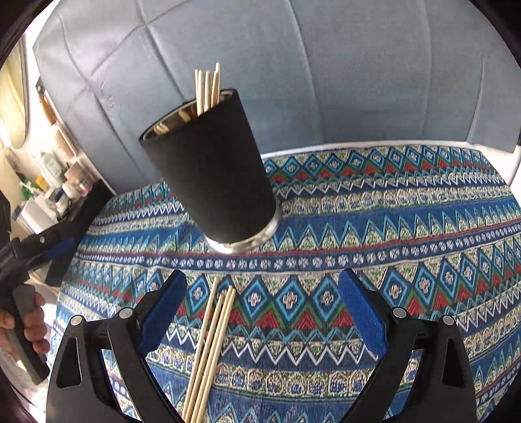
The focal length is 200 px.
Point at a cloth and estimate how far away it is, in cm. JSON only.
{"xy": [426, 224], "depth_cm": 18.7}
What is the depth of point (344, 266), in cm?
19.4
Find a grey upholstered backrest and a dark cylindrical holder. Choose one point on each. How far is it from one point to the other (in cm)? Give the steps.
Grey upholstered backrest: pixel (317, 71), depth ≈ 22.2 cm
Dark cylindrical holder: pixel (207, 157), depth ≈ 15.8 cm
Gap in the image plane ≈ 20.3 cm
Depth gap = 22.2 - 15.8 = 6.4 cm
Total distance = sqrt(gap in the image plane^2 + depth gap^2) = sqrt(20.3^2 + 6.4^2) = 21.3 cm
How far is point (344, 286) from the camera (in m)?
0.10
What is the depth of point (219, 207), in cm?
19.9
